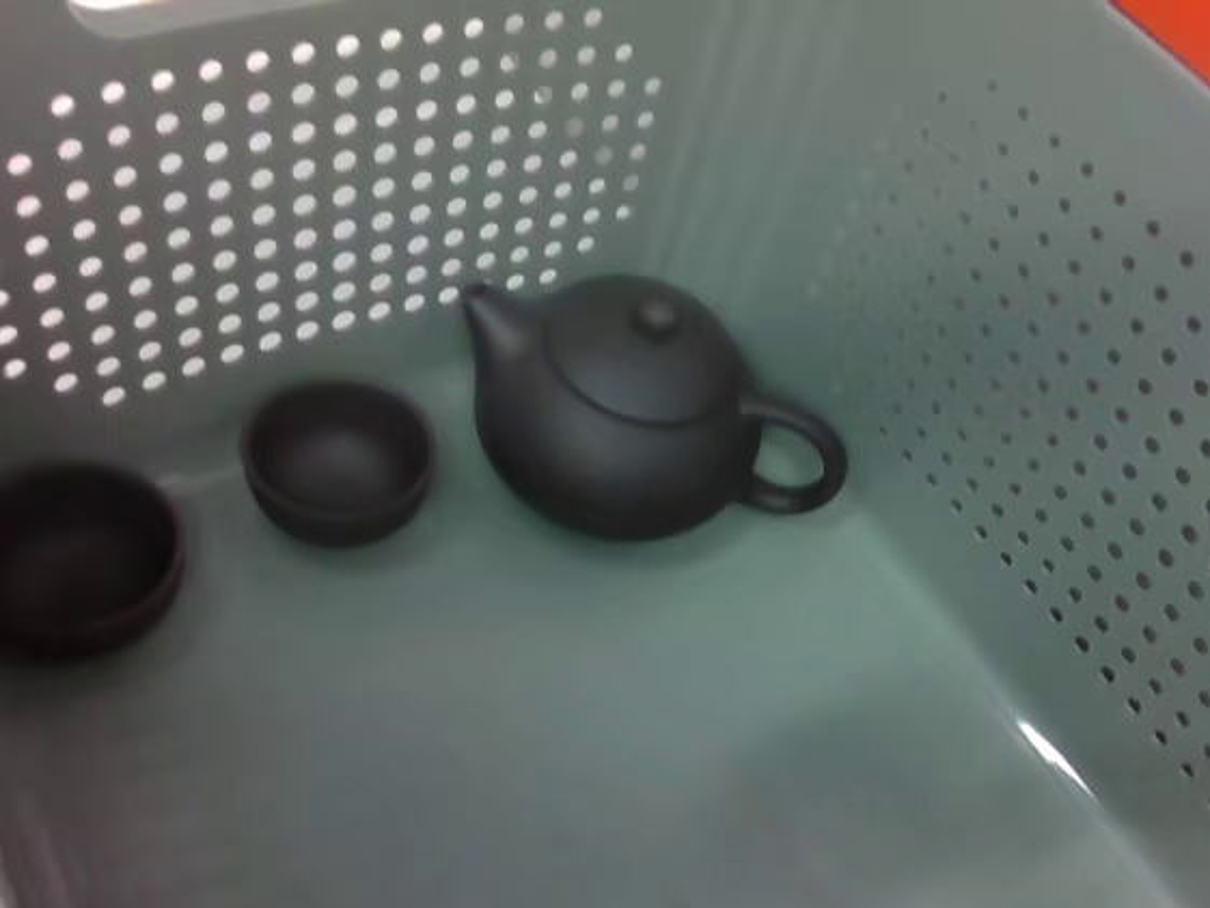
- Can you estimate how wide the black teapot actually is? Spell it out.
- Eight centimetres
